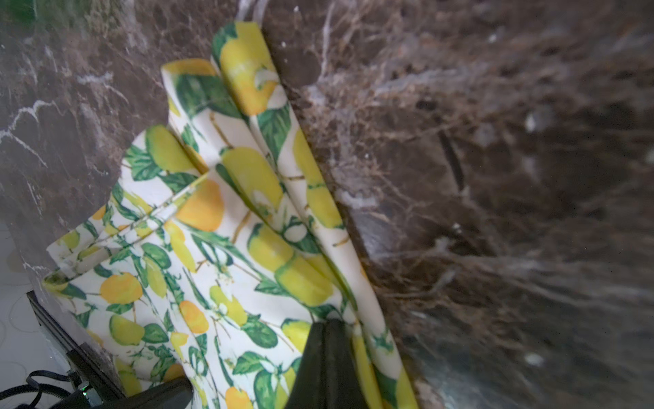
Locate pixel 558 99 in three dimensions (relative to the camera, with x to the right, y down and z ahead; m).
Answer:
(0.053, -0.022, 0.052)

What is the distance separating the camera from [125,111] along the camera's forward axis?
134 mm

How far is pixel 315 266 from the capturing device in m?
0.086

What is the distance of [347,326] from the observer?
3.40 inches

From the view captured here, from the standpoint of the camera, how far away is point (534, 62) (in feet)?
0.170

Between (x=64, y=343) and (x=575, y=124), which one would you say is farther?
(x=64, y=343)

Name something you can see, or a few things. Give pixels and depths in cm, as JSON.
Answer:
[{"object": "marble tabletop", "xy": [495, 212], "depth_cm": 6.2}]

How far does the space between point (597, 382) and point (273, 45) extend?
0.440 feet

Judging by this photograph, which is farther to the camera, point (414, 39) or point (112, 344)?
point (112, 344)

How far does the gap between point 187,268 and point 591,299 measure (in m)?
0.146

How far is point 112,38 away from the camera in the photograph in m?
0.123

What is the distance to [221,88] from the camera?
0.080 metres

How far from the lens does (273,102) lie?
8.0 centimetres

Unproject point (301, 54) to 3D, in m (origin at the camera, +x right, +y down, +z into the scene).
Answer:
(-0.008, -0.046, 0.076)

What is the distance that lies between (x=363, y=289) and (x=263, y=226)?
4.2cm

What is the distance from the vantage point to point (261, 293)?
9.6 cm

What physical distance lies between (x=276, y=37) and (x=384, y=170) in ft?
0.186
